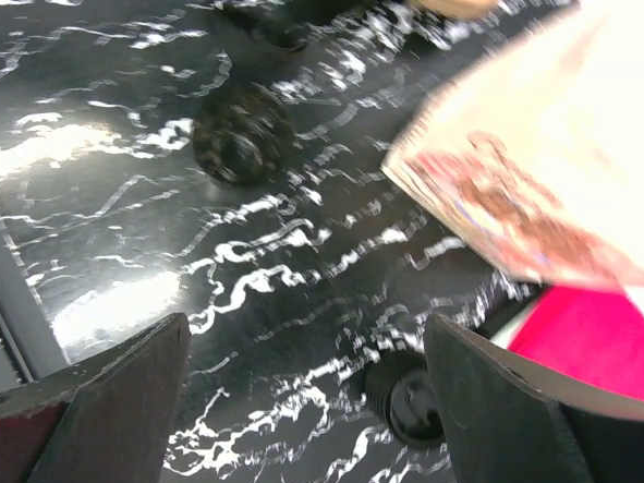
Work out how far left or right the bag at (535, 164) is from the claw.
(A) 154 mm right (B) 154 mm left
(A) 154 mm right
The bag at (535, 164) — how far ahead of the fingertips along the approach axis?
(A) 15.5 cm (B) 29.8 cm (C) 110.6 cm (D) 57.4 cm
(A) 15.5 cm
